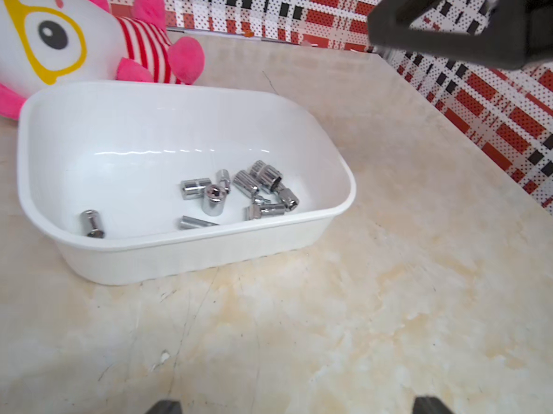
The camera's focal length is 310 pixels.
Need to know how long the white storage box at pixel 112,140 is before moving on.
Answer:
Around 24.4 centimeters.
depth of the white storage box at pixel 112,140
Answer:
Around 29.0 centimeters.
